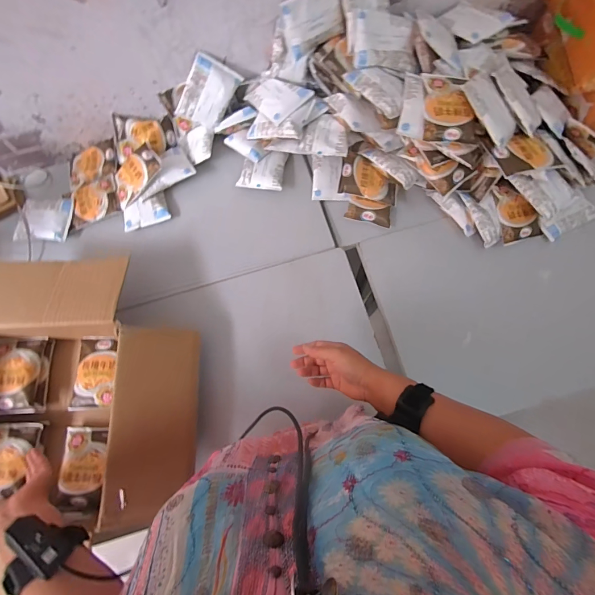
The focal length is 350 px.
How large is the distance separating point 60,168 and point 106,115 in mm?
183

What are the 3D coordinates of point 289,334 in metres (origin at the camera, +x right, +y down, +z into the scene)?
(-0.016, 0.072, 0.686)

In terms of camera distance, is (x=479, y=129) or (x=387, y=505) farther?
(x=479, y=129)

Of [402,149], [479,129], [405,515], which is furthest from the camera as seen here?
[402,149]

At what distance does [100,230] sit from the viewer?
0.746m

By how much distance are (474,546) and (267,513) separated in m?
0.152

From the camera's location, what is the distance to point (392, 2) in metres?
0.700

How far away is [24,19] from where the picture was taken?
541mm

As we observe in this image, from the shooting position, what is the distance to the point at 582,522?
200 mm

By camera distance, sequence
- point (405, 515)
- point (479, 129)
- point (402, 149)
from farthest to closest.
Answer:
point (402, 149) > point (479, 129) > point (405, 515)

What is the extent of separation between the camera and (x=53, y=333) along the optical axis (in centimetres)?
65.9

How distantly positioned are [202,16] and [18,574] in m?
0.850

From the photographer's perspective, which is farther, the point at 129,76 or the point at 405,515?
the point at 129,76

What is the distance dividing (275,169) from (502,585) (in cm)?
72.4

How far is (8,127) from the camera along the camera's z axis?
694 mm

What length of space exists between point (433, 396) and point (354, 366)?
0.108 m

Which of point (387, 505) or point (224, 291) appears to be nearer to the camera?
point (387, 505)

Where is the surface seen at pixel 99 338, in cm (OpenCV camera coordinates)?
(-38.3, 7.9, 67.6)

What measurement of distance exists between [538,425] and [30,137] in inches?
72.89

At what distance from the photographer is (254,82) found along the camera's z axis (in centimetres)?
74.2

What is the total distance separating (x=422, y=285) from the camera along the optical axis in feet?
2.395

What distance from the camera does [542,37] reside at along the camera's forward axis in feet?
2.532

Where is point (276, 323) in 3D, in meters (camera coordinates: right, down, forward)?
(-0.041, 0.052, 0.689)
